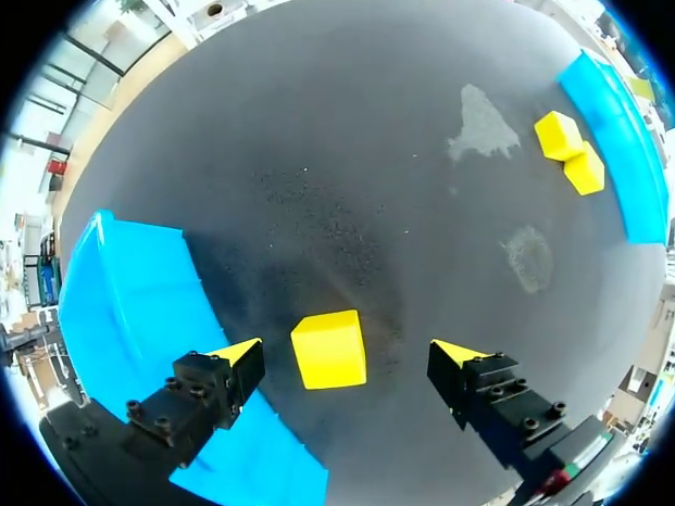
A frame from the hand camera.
i need the depth for the point at (312, 420)
123 millimeters
What is the distance between the camera and the point at (359, 68)?
124 millimeters
which of the point at (158, 180) and the yellow cube at (329, 349) does the camera see from farther away
the point at (158, 180)
Please estimate how far the point at (336, 345) lies from the yellow cube at (329, 349).
3 millimeters
